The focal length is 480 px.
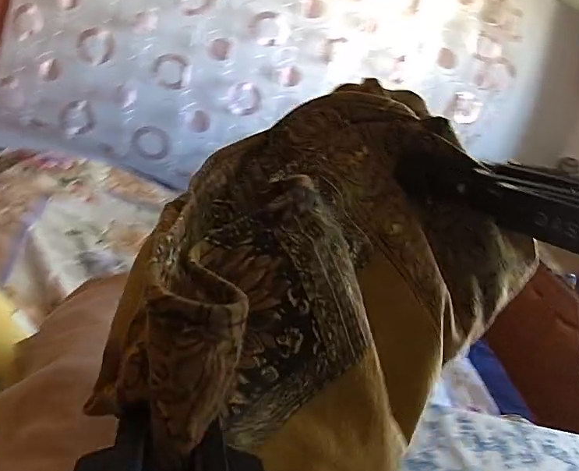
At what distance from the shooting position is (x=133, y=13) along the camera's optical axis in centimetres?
168.4

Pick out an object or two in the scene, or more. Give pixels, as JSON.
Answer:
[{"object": "pink pillow", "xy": [52, 395]}, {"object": "mustard scarf", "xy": [294, 270]}]

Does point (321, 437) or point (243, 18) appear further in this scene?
point (243, 18)

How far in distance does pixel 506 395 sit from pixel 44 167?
132.8 centimetres

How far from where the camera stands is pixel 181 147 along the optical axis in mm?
1939

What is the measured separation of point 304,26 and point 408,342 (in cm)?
189.1

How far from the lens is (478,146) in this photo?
2.198 m

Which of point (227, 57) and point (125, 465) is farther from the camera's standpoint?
point (227, 57)

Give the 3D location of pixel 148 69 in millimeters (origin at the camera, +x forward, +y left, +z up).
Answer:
(1789, 532, 676)

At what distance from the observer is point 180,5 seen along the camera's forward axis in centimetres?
171.4

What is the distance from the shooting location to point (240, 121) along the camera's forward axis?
195.6cm

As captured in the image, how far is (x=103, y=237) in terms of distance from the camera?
37.42 inches

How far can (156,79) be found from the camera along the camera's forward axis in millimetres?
1811

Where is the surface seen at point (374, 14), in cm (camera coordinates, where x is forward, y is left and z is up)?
(187.7, -40.2, 93.2)

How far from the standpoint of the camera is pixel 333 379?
14.4cm

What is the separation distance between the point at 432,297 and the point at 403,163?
0.076 m

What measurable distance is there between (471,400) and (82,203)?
1011 millimetres

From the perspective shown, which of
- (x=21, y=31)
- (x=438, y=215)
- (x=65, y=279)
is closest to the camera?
(x=438, y=215)
